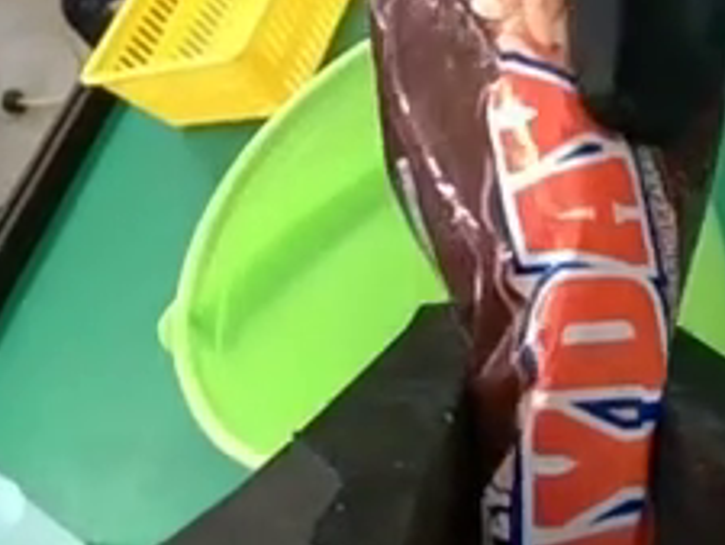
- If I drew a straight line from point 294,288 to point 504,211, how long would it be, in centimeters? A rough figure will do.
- About 23 centimeters, straight-line.
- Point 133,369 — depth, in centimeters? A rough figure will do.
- I'd say 47 centimeters.
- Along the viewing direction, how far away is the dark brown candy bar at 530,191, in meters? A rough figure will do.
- 0.09 meters or so.
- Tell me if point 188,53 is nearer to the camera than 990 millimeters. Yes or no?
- yes
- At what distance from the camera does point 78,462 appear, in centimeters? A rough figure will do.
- Close to 46 centimeters.
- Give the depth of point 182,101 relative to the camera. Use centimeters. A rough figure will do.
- Estimated at 52 centimeters.
